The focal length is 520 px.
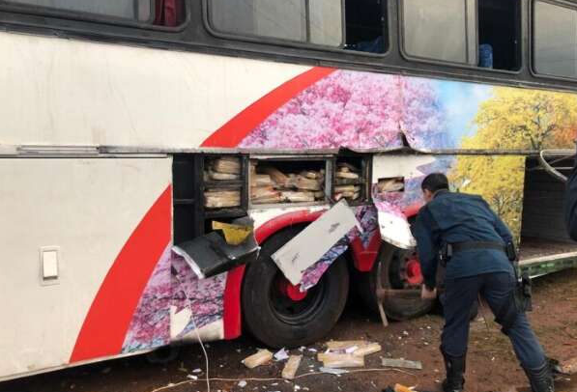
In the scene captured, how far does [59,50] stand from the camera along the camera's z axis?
2932 millimetres

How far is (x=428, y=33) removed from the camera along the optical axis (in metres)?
4.55

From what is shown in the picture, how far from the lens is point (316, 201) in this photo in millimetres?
4088

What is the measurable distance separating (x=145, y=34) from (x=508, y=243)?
2.78 meters

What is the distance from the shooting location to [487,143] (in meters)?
4.97

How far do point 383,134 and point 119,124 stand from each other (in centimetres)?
212

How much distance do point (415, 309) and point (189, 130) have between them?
2.75 m

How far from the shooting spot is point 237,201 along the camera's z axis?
3664 millimetres

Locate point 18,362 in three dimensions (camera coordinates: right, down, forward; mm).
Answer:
(-1489, 921, 2892)

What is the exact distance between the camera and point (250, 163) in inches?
145

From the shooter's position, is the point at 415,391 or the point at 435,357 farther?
the point at 435,357

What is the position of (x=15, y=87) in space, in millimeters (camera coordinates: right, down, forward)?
(-1459, -582, 2814)

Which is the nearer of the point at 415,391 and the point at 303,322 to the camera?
the point at 415,391

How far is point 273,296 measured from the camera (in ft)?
13.4

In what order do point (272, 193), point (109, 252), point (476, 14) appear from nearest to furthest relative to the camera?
point (109, 252) → point (272, 193) → point (476, 14)

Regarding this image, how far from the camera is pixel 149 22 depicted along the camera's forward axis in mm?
3233

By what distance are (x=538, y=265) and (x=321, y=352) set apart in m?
2.90

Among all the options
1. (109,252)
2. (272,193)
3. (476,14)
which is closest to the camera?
(109,252)

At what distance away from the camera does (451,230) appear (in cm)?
349

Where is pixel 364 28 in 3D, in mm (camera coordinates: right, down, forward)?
(634, -1393, 4349)

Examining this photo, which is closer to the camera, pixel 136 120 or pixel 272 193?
pixel 136 120

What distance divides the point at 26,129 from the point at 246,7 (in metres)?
1.65

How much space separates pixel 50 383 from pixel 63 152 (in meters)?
1.71
